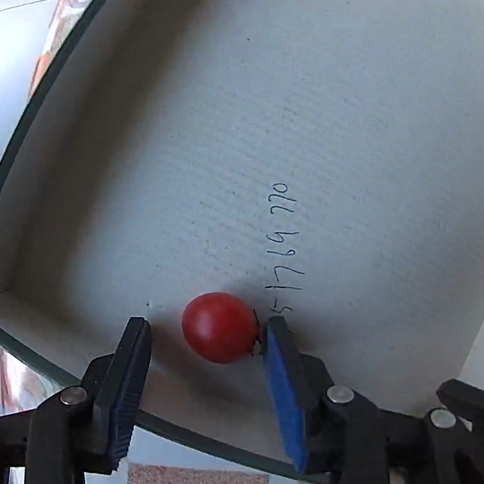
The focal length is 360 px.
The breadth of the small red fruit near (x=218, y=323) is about 0.023 m.
